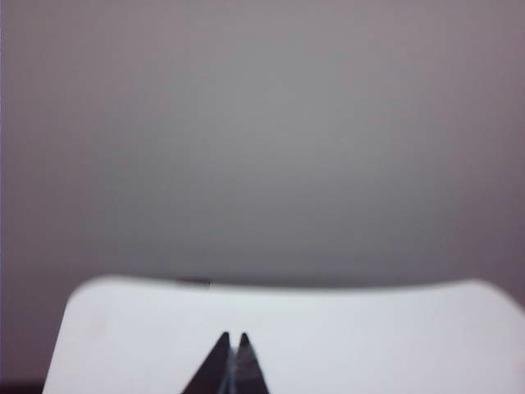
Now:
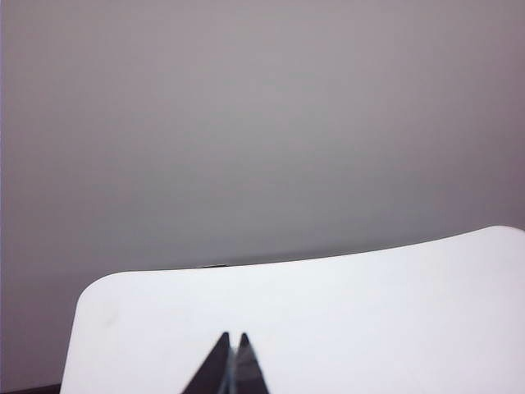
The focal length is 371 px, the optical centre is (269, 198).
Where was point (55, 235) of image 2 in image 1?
[43, 228]
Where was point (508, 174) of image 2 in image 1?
[491, 231]
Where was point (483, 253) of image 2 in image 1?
[464, 308]
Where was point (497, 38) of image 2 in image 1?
[499, 104]
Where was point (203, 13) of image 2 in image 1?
[230, 38]
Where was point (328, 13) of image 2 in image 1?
[347, 57]
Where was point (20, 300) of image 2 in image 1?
out of view
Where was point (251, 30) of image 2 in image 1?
[272, 61]
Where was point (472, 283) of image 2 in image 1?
[452, 338]
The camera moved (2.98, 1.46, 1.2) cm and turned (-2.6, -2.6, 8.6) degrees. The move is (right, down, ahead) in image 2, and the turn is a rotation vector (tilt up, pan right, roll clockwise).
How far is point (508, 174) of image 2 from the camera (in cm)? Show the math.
Match in image 1: (491, 231)
Lens distortion: small
With the camera's turn undone = (491, 231) rotated by (2.6, 2.6, -8.6) degrees = (515, 179)
Parallax in x = 515 - 508 = 7 px, too small to triangulate
Depth by eye ~ 104.4 cm
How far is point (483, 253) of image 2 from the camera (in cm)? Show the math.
Match in image 1: (464, 308)
Lens distortion: small
With the camera's turn undone = (464, 308) rotated by (2.6, 2.6, -8.6) degrees = (497, 261)
Parallax in x = 497 - 483 = 14 px
Pixels from centre = 497 - 269 = 228 px
Depth = (focal length * move right - pixels from centre * move ahead) / parallax = (371 * 2.98 - 228 * 1.2) / 14 = (1105.58 - 273.6) / 14 = 831.98 / 14 = 59.4 cm
